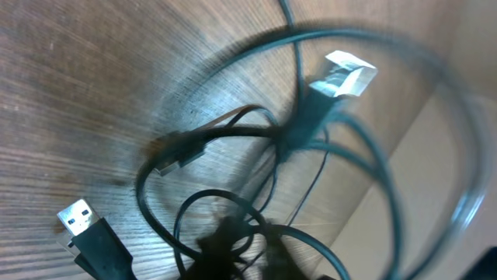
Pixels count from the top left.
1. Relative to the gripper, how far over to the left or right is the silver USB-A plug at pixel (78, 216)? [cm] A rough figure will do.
Left: 8 centimeters.
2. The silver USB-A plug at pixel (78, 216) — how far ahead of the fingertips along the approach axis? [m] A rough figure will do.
0.02 meters.
